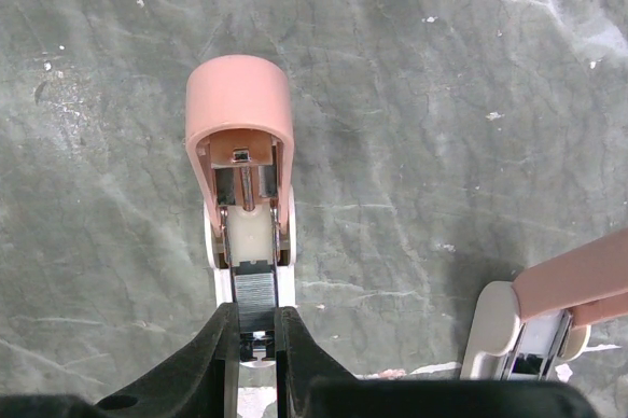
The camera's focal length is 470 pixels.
> In the real world, how wide is the salmon-pink stapler @ <237, 102>?
2.5 cm.
